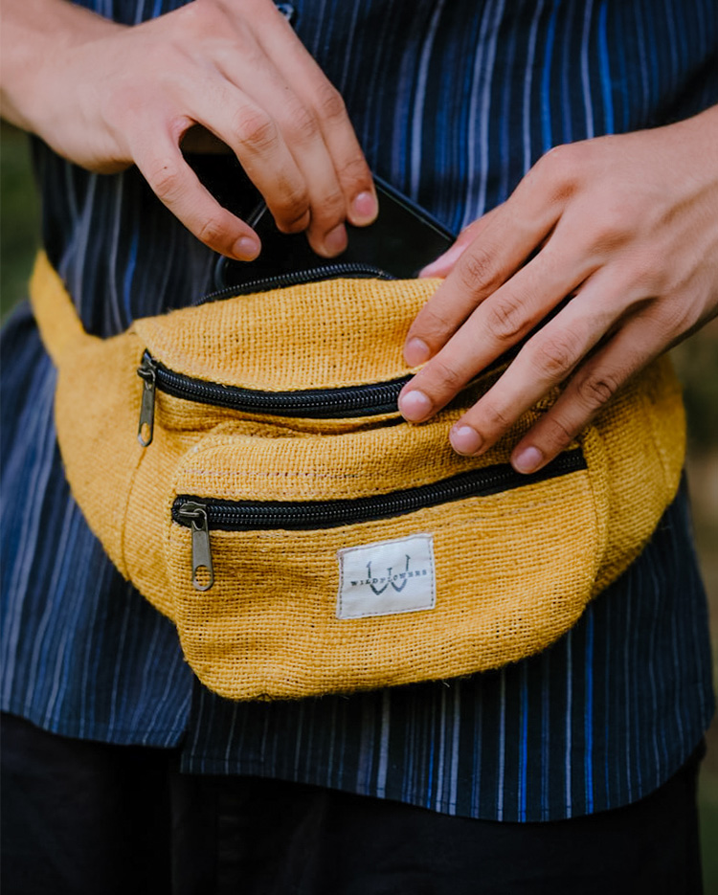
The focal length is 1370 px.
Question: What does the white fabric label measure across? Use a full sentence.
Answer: The white fabric label is roughly 4.3 centimetres across.

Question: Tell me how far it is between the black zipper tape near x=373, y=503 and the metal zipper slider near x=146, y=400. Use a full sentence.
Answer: The actual distance between the black zipper tape near x=373, y=503 and the metal zipper slider near x=146, y=400 is close to 11.3 centimetres.

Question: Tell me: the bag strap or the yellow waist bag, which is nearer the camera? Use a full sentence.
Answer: In the depth comparison of the bag strap and the yellow waist bag, the closer one is the yellow waist bag.

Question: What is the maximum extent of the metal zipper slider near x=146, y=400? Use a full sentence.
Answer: In the real world, the longest dimension of the metal zipper slider near x=146, y=400 is about 4.0 centimetres.

